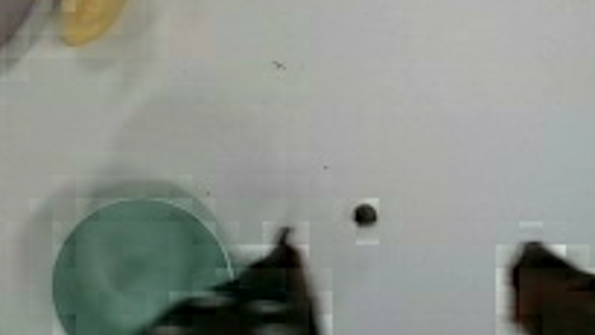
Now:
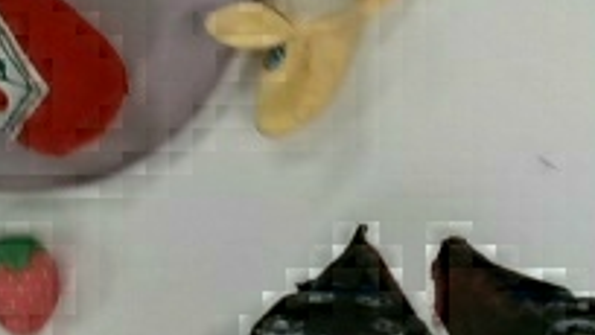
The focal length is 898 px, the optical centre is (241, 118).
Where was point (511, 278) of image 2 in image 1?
on the gripper
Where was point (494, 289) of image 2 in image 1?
on the gripper
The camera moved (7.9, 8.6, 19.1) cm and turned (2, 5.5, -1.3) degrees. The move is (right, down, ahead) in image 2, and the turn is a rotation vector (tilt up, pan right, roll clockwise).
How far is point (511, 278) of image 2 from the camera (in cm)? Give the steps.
In image 1: it moves with the camera, so can't triangulate
Depth by eye ≈ 15.0 cm
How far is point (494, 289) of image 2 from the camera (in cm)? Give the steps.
In image 1: it moves with the camera, so can't triangulate
Depth by eye ≈ 14.7 cm
